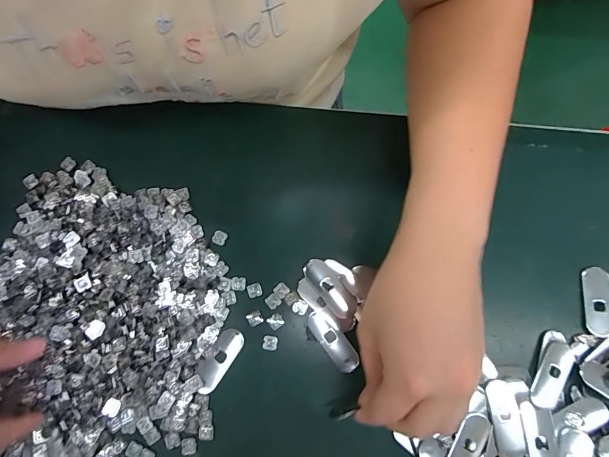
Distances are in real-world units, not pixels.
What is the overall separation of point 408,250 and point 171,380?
0.19 m

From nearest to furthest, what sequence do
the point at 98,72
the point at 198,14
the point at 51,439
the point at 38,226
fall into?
the point at 198,14 < the point at 98,72 < the point at 51,439 < the point at 38,226

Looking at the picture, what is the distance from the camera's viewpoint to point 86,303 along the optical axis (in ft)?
0.88

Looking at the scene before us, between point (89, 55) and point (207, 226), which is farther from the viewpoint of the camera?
point (207, 226)

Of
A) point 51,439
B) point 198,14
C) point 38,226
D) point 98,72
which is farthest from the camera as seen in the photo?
point 38,226

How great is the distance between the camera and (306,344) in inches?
11.17

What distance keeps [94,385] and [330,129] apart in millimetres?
266

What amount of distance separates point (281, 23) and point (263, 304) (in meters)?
0.19

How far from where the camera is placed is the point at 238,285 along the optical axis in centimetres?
28.6

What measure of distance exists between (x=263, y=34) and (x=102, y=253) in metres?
0.19

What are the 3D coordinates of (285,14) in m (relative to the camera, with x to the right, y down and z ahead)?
(-0.010, -0.112, 0.196)

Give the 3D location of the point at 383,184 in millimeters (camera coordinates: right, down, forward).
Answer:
(63, -36, 308)

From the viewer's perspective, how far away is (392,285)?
22.0 centimetres

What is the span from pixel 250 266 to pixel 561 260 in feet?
0.81

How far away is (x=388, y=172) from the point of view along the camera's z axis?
0.31 m

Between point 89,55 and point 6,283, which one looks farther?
point 6,283

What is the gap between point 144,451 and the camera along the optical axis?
258 millimetres

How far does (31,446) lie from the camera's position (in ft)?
0.82

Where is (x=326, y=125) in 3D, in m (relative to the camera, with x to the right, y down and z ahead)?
(0.018, -0.086, 0.314)

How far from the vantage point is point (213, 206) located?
11.73 inches

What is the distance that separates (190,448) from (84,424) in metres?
0.08

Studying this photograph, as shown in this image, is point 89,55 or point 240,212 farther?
point 240,212

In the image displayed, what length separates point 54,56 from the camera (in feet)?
0.66
